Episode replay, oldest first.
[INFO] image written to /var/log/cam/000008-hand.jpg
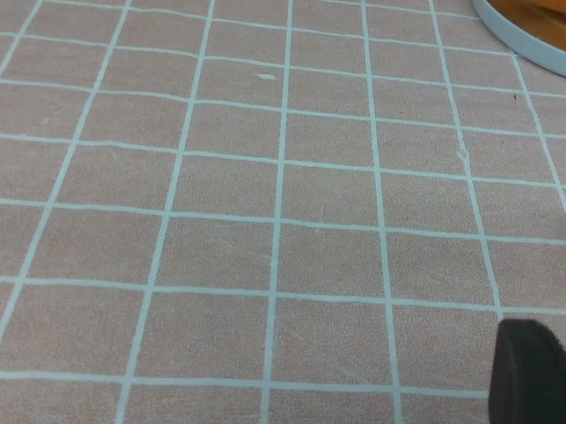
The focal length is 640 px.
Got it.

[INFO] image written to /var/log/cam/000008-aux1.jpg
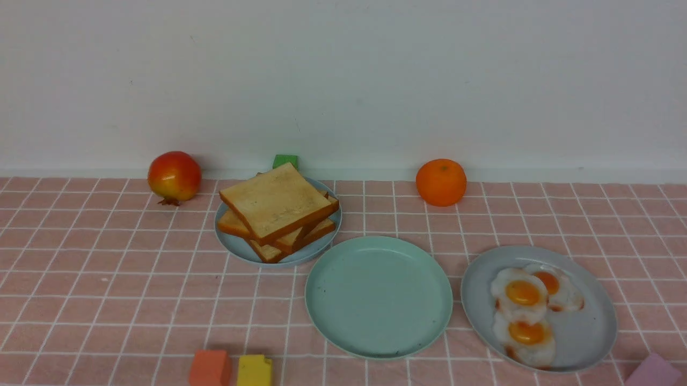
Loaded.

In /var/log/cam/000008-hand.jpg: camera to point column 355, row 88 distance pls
Around 34.1 cm.
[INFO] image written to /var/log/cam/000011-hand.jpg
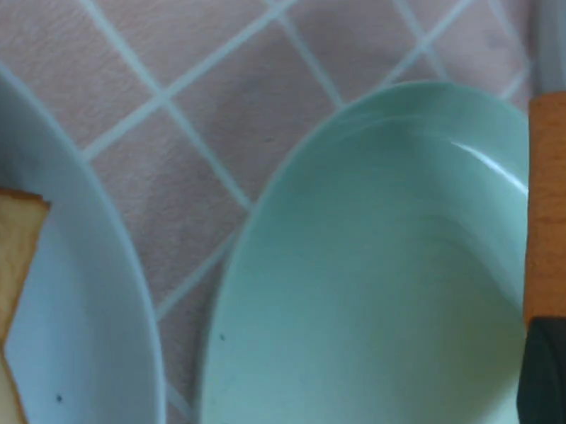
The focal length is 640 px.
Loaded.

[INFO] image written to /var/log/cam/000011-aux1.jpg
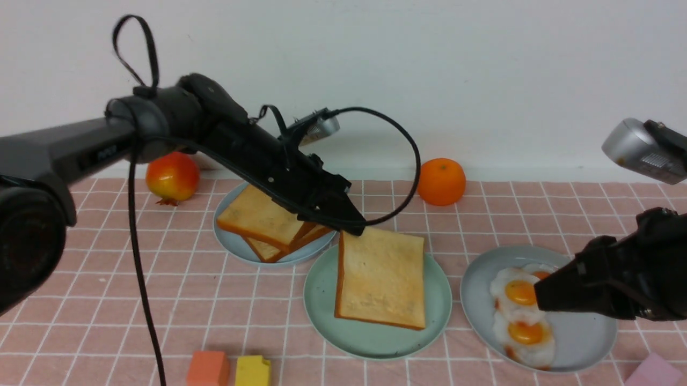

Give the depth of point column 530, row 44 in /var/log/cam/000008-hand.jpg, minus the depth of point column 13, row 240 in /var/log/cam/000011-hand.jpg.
24.5 cm.
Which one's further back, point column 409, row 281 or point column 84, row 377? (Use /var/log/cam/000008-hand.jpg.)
Point column 409, row 281.
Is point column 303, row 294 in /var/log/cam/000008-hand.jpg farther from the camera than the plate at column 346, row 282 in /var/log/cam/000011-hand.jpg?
Yes.
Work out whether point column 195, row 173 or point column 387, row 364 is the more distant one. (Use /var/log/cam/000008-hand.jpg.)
Point column 195, row 173.
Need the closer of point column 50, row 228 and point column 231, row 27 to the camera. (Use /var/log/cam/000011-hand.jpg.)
Point column 50, row 228.
